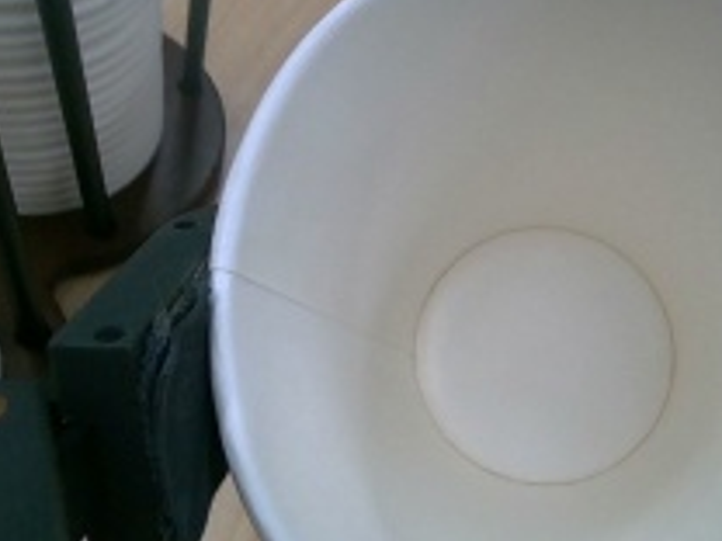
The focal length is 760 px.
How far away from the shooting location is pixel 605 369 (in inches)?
4.68

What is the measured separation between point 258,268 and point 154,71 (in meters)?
0.157

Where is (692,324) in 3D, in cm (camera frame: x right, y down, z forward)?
(5.0, 0.8, 10.9)

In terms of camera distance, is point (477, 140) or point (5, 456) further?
point (477, 140)

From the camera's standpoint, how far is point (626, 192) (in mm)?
110

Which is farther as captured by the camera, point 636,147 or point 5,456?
point 636,147

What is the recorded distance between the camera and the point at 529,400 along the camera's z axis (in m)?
0.121

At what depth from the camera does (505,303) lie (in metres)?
0.126

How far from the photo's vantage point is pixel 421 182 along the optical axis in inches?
4.22

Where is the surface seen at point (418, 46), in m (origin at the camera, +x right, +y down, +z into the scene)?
(0.007, -0.027, 0.090)

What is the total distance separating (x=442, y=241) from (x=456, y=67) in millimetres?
35

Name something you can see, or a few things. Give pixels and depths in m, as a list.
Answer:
- cup [557, 171]: 0.113 m

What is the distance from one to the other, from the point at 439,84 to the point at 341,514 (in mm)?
53

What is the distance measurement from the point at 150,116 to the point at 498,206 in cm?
14.6

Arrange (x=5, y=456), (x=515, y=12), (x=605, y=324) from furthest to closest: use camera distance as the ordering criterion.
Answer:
(x=605, y=324) > (x=515, y=12) > (x=5, y=456)

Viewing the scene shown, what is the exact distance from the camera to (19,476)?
6.3 cm

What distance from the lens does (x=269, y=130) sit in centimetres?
8.4

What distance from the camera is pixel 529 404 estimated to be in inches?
4.76
